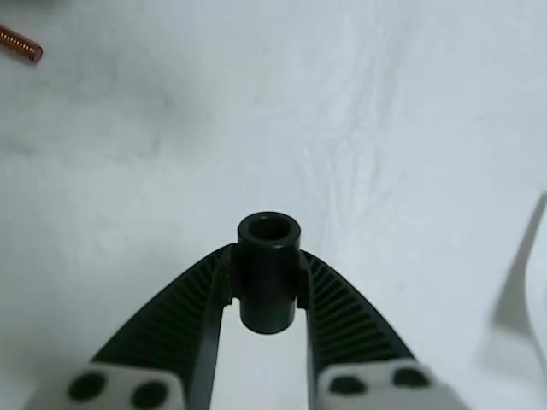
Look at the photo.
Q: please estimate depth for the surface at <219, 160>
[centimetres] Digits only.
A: 20.7
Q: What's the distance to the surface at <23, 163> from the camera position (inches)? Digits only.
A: 8.0
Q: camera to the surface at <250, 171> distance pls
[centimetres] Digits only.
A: 20.9
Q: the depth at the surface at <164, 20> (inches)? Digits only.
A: 7.4
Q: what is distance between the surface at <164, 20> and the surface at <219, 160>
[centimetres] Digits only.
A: 7.2
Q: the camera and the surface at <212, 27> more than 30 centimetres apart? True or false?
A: false
